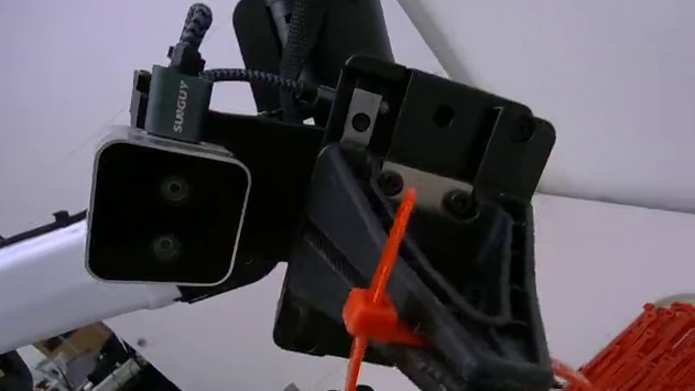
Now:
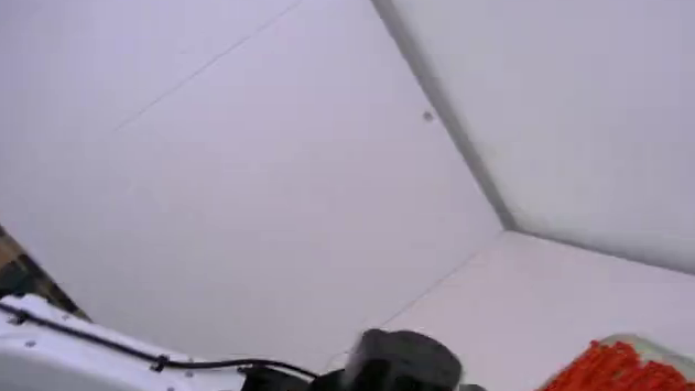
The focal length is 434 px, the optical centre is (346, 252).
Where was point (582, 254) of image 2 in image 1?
[618, 211]
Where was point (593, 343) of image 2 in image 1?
[647, 306]
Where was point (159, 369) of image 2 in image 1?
moved
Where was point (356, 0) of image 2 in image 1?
out of view
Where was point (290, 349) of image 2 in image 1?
hidden
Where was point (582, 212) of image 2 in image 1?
[615, 164]
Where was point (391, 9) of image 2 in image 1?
out of view
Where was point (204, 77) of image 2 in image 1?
hidden
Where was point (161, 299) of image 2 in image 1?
hidden
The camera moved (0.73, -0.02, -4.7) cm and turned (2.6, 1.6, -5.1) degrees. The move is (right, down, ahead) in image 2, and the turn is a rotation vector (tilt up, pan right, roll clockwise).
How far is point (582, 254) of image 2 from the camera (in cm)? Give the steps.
Same point in image 1: (618, 211)
Lens distortion: small
Corrected for the turn = (618, 211) rotated by (-2.6, -1.6, 5.1) degrees = (603, 255)
Disparity in x = 603 - 582 = 21 px
Pixels from centre = 603 - 346 = 257 px
Depth = (focal length * move right - pixels from centre * move ahead) / disparity = (434 * 0.73 - 257 * (-4.7)) / 21 = (316.82 - (-1207.9)) / 21 = 1524.72 / 21 = 72.6 cm
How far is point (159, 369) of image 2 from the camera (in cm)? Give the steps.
Same point in image 1: it moved, so can't triangulate
Depth ≈ 29.7 cm
